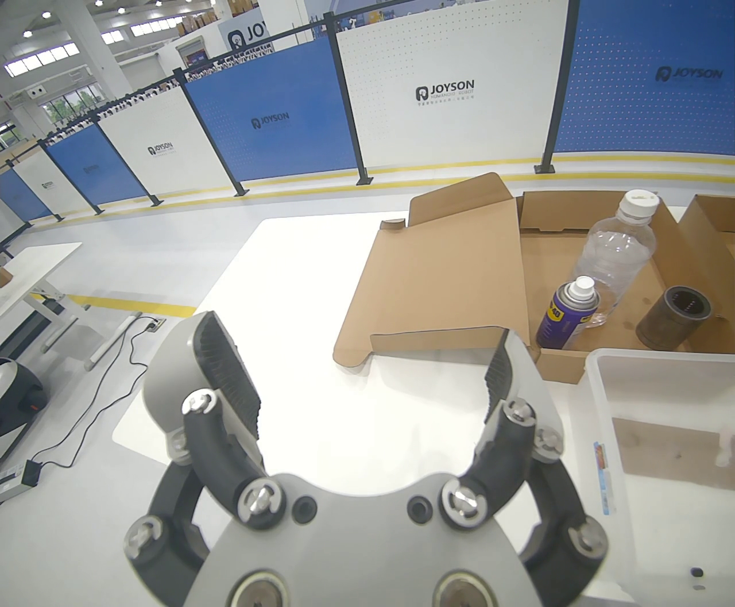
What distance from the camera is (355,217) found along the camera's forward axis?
661 mm

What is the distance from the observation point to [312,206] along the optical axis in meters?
2.430

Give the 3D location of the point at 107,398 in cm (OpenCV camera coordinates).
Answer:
(-145.7, 46.8, 148.6)

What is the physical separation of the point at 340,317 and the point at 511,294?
0.263 meters

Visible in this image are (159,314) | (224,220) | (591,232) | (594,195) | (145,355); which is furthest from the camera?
(224,220)

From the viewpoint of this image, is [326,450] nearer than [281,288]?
Yes

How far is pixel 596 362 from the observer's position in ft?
0.832

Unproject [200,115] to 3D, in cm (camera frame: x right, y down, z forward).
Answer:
(-152.3, -187.7, 246.1)

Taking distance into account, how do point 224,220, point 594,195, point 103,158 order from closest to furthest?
point 594,195 < point 224,220 < point 103,158

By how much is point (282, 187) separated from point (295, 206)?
52.4 centimetres

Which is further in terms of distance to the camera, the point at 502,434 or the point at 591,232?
the point at 591,232

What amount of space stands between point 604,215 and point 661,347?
9.50 inches

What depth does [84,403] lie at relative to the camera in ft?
4.881

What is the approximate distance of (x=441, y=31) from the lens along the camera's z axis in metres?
1.622

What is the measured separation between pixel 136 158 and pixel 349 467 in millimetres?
4364

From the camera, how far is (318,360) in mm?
434

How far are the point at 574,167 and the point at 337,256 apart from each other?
2365 mm

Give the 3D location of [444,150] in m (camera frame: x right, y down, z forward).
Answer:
(0.670, -1.346, 2.204)

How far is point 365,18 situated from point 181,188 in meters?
2.822

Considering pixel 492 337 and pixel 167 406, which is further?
pixel 492 337

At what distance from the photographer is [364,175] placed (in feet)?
8.225

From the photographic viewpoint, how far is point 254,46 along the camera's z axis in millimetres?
1954

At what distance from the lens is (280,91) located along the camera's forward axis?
7.046 ft
